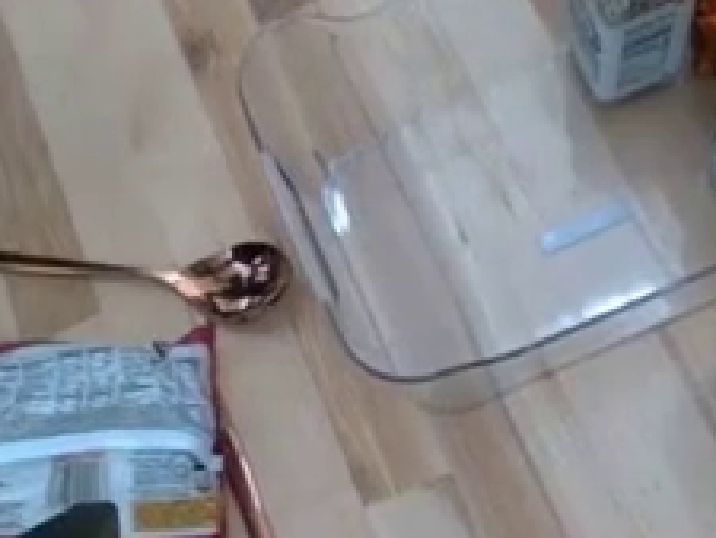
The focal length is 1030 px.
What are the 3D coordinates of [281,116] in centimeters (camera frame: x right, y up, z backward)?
(-4.0, 7.8, -55.1)

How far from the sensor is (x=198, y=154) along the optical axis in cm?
55.2

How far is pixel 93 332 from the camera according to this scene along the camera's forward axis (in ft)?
1.730

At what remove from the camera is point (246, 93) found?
557mm

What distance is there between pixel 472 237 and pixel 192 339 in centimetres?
14.4

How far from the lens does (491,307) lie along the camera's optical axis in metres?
0.495

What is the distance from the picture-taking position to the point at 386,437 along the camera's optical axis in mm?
483

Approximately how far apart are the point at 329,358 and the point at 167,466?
96 mm

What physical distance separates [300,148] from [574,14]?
0.488ft

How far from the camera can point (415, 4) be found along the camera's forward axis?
0.558m

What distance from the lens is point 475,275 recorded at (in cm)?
50.3

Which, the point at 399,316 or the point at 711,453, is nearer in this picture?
the point at 711,453

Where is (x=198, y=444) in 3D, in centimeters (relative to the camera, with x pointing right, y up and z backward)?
(-7.2, -7.9, -46.1)

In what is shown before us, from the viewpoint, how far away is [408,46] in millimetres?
552

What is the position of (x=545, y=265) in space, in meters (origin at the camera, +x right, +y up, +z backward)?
(0.089, 0.000, -0.498)

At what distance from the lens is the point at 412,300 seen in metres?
0.504

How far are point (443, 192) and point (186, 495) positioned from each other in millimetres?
193

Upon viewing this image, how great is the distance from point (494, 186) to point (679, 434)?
14.8cm

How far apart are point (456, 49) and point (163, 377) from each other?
0.737ft
